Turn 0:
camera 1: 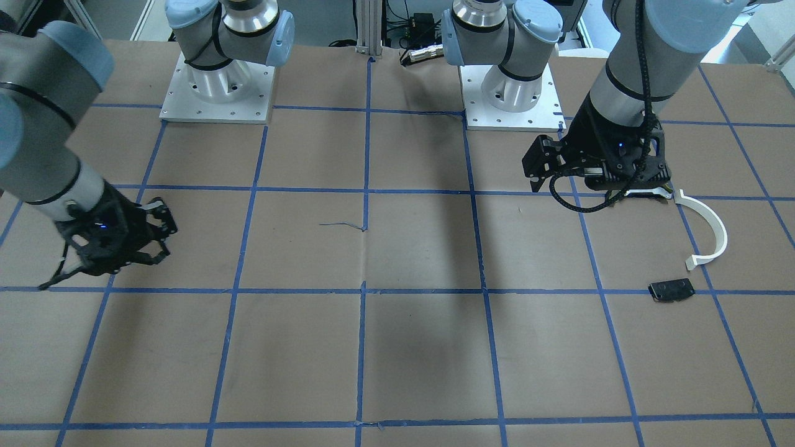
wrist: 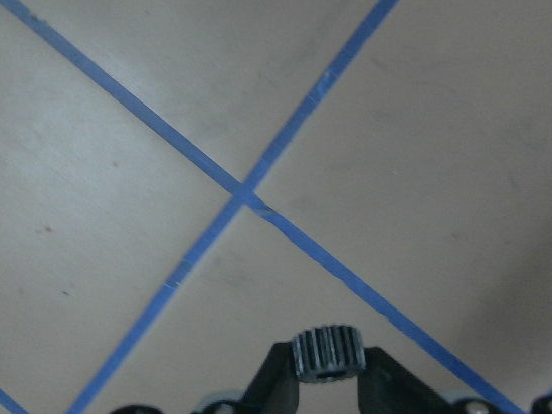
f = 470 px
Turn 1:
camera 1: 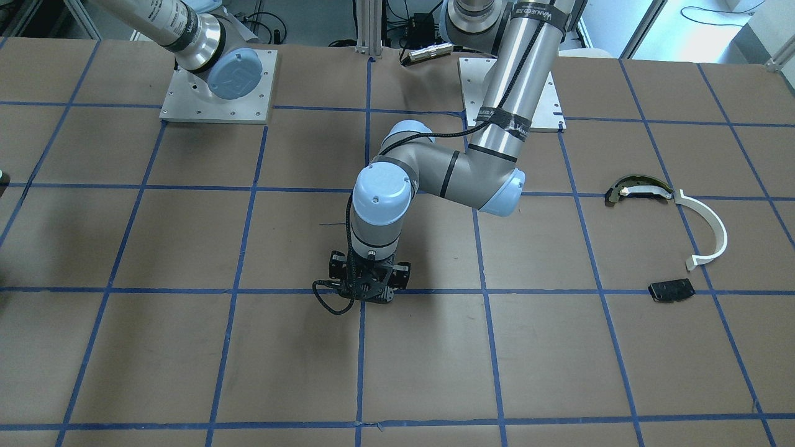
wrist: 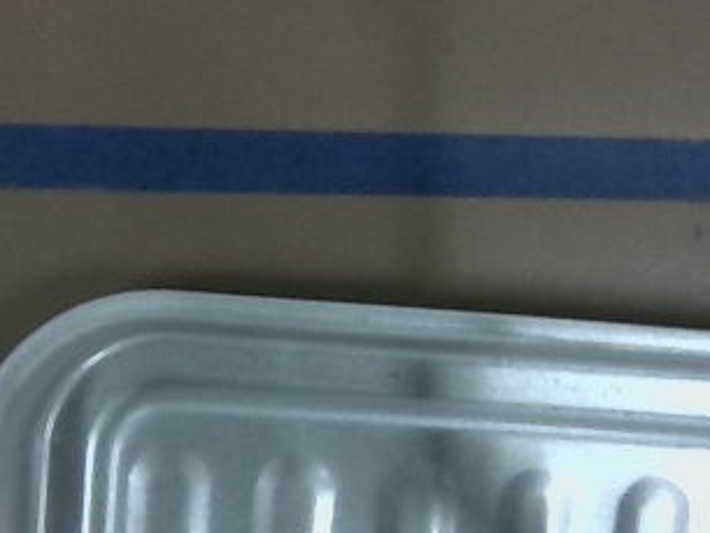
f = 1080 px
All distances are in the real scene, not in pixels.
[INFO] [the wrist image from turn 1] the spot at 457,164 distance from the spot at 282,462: 6 centimetres.
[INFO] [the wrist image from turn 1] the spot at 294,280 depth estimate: 17 centimetres.
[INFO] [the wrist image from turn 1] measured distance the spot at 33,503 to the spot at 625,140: 11 centimetres.
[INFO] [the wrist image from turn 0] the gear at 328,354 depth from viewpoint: 14 centimetres.
